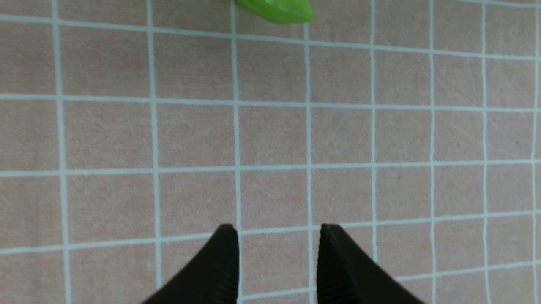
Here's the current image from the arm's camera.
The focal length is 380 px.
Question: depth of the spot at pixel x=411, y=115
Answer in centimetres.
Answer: 27.2 centimetres.

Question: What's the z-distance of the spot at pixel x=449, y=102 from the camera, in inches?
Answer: 11.1 inches.

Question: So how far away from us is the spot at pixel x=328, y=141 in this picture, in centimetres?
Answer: 25.3 centimetres.

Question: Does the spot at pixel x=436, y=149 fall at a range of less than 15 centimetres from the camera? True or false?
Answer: False.

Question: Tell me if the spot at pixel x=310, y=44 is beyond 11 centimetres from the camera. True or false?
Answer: True.

